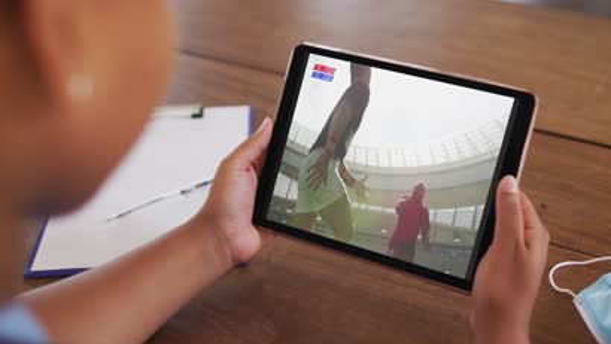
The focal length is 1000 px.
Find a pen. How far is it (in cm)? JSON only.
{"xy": [160, 198], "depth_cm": 107.9}
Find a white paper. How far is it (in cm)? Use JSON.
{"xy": [143, 183], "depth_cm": 110.2}
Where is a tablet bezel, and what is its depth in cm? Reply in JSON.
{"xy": [504, 160], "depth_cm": 92.3}
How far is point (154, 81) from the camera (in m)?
0.681
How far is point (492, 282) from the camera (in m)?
0.905
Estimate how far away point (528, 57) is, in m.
1.228
